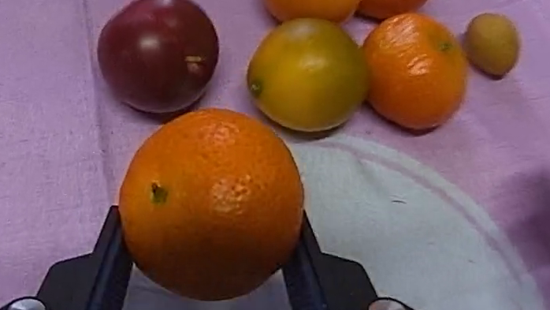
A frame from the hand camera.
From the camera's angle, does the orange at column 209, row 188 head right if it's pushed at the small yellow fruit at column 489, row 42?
yes

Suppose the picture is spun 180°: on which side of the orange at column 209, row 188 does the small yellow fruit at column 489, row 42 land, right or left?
left

